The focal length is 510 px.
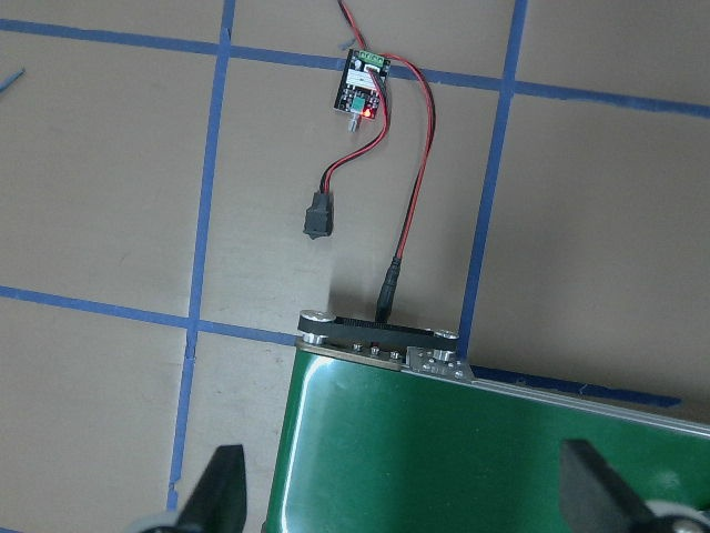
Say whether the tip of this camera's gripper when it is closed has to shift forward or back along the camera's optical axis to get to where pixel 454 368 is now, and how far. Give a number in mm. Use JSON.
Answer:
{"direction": "forward", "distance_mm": 240}

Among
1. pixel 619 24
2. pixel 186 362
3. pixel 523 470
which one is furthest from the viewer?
pixel 186 362

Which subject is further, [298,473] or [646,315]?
[646,315]

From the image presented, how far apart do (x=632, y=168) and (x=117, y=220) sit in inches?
17.46

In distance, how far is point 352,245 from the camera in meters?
0.44

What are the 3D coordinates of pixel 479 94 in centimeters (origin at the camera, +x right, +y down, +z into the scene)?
(10.0, -14.3, 42.3)

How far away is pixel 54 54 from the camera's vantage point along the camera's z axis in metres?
0.45

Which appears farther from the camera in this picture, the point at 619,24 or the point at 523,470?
the point at 619,24

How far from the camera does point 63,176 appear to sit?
46.3cm

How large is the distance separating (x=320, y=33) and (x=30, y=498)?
510 mm

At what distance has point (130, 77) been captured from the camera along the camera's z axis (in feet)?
1.47

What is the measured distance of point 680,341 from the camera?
42.6 centimetres

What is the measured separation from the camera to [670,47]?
16.03 inches

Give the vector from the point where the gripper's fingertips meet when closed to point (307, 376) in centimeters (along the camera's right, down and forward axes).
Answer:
(-5.0, 2.3, 22.1)

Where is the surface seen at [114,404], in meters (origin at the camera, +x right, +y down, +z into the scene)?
(-0.226, 0.126, 0.477)

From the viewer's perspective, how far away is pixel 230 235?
0.45 metres

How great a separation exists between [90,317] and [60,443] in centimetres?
12.8

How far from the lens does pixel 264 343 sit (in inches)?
18.06

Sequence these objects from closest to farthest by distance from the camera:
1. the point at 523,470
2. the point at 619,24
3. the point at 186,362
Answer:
the point at 523,470
the point at 619,24
the point at 186,362

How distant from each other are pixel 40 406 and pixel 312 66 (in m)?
0.40

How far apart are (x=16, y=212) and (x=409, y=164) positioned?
0.36 m

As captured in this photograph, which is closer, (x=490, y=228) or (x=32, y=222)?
(x=490, y=228)

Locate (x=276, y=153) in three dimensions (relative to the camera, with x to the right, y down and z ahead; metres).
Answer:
(-0.070, -0.099, 0.443)

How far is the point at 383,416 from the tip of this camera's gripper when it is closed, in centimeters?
22.5

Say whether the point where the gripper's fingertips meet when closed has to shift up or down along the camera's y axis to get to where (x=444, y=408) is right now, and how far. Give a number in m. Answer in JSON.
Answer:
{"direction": "down", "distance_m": 0.044}

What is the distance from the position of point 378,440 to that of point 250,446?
148 millimetres

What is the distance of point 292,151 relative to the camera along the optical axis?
0.44m
